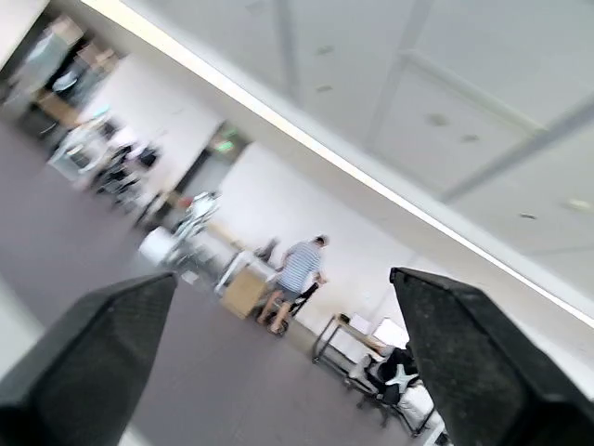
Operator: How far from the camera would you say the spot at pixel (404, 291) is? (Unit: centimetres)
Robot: 9.3 cm
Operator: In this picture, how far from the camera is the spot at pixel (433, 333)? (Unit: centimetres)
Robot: 7.5 cm
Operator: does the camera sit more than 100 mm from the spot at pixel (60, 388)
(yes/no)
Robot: no
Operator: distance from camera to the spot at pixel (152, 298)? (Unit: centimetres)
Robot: 8.4 cm
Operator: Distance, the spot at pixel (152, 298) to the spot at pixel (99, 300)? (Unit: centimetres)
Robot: 1.9 cm
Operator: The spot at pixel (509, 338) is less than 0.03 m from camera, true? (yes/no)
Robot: no
